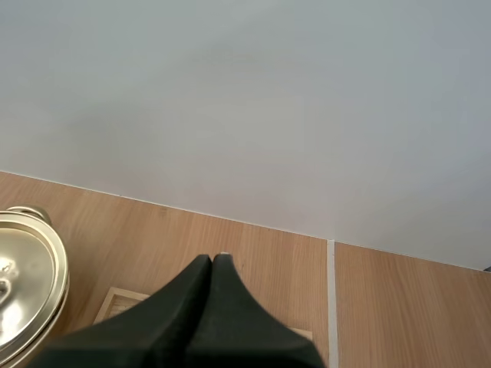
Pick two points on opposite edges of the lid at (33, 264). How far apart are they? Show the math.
Real size ≈ 14.8 cm
Opposite edges: (33, 207), (33, 339)
Size in the image = 339 - 207 = 132 px
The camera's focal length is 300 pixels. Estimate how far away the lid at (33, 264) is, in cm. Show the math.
Depth = focal length × real size / size in the image = 300 × 14.8 / 132 = 33.6 cm
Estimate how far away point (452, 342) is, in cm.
40.7
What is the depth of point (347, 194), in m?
0.397
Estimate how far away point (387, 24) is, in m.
0.233
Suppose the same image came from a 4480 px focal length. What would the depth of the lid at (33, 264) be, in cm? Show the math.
Depth = focal length × real size / size in the image = 4480 × 14.8 / 132 = 502.3 cm
